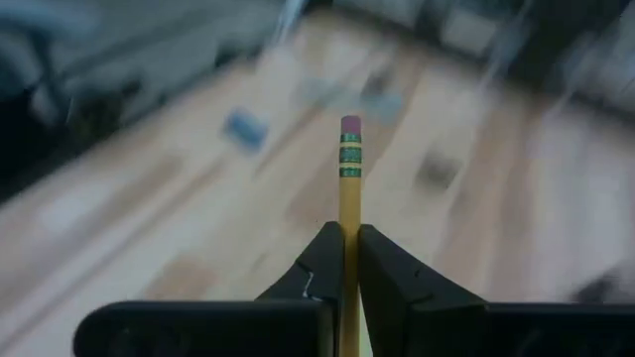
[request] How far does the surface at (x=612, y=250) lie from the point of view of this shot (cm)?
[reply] 31.3
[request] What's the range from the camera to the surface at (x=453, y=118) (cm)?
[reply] 42.1
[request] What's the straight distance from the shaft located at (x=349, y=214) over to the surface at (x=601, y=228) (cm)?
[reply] 36.4
